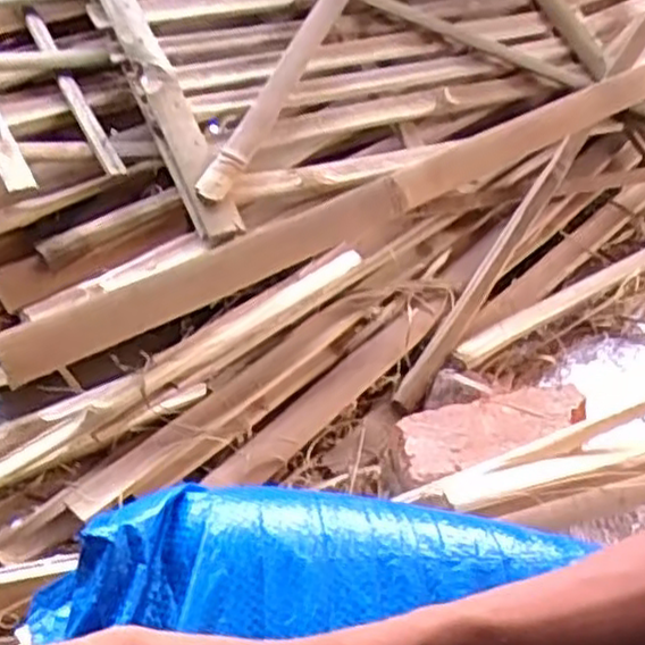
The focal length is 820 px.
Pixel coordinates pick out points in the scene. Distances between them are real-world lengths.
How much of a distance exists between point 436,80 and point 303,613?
58.9 cm

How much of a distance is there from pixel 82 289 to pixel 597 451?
0.40 m

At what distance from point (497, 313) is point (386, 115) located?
219 mm

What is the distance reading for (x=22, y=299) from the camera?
0.69m

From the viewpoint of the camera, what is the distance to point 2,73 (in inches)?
30.75

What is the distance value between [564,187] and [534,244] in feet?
0.22

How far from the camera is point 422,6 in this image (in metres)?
0.87

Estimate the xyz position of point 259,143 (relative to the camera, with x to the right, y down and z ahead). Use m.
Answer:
(-0.052, -0.151, 0.723)

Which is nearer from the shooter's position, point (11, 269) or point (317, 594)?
point (317, 594)

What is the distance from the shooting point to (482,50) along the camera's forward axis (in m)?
0.85

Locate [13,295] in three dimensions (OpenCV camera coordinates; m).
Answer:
(-0.247, -0.020, 0.691)

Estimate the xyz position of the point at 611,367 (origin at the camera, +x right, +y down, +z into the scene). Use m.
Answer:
(0.258, 0.040, 0.713)

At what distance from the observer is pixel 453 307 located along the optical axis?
0.72 meters

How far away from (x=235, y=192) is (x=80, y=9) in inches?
10.06

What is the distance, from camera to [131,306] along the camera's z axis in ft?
1.90

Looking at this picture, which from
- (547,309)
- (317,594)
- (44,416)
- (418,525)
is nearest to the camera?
(317,594)

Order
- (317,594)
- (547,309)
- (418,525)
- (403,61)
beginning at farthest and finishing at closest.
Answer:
1. (403,61)
2. (547,309)
3. (418,525)
4. (317,594)

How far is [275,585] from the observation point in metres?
0.39

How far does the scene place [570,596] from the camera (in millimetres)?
334

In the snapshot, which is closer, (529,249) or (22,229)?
(22,229)

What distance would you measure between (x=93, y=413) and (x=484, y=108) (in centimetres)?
47.7

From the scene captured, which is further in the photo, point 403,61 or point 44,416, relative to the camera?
point 403,61

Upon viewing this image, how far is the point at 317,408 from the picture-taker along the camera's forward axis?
0.67 metres
